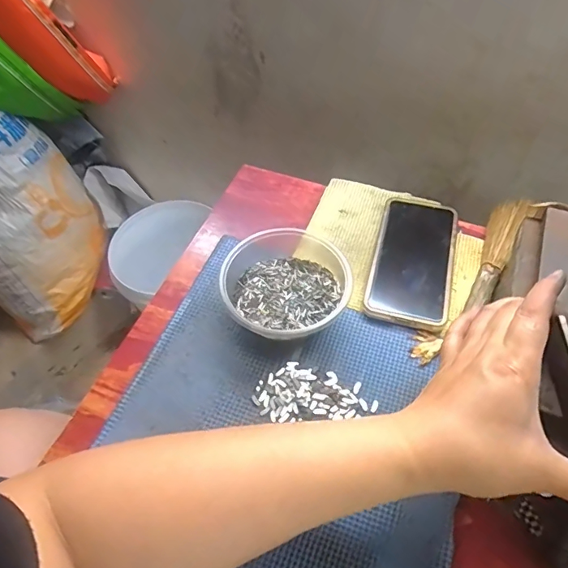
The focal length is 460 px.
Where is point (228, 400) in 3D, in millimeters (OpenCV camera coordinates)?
(-46, 97, 382)

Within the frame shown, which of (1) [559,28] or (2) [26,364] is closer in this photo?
(1) [559,28]

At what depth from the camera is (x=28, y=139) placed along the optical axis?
88.1 cm

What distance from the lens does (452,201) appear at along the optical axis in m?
0.680

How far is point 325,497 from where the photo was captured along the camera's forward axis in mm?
257

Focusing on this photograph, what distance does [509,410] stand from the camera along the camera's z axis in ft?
0.829

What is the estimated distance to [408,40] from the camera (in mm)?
560

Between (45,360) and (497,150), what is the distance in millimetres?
1013

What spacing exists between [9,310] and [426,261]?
0.944 metres

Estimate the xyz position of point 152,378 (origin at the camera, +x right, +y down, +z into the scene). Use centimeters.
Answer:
(-11.5, 8.3, 40.1)

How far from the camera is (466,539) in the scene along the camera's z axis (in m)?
0.330

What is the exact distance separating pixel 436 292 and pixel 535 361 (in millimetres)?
172

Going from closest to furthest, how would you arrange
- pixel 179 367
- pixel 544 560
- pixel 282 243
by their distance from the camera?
pixel 544 560 → pixel 179 367 → pixel 282 243

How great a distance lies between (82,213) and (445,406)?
92.1 centimetres

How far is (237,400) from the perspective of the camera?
1.255 ft

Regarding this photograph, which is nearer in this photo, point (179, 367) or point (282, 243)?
point (179, 367)

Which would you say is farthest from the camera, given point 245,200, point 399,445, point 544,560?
point 245,200

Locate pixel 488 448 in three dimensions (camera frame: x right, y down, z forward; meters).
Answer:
(0.111, 0.089, 0.248)

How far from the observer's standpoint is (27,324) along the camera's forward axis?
1.016 meters

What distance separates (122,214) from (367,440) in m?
1.040

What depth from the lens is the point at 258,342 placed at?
409 mm

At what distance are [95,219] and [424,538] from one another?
3.069 feet

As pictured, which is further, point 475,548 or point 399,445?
point 475,548
